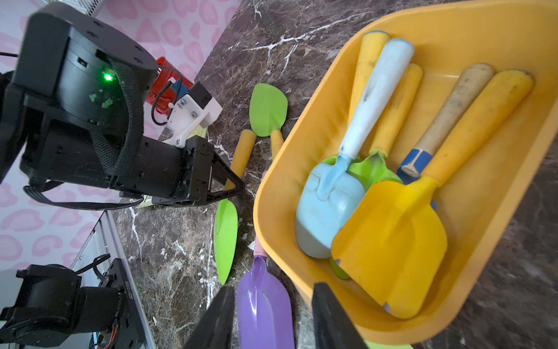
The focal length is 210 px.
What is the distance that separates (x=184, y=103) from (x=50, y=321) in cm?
32.6

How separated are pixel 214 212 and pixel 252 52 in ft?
1.114

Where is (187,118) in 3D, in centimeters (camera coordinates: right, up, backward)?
(-11.2, 6.4, -25.3)

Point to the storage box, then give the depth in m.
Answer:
(499, 216), 0.120 m

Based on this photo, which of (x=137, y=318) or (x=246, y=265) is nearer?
(x=246, y=265)

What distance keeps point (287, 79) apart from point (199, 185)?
24.5cm

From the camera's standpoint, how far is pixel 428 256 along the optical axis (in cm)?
16.1

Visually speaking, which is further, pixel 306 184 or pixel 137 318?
pixel 137 318

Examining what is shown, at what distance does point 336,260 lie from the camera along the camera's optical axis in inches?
6.19

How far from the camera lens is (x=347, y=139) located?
201 millimetres

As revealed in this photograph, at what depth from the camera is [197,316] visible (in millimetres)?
278

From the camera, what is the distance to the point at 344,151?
0.202 m

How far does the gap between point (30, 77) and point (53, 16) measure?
40 mm

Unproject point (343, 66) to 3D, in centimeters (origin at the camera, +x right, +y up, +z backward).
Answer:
(6.7, 10.7, -23.0)

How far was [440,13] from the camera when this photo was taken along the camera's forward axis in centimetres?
19.4

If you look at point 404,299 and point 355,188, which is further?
point 355,188

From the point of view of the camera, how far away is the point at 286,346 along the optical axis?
197mm

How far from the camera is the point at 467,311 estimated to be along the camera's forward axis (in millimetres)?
158
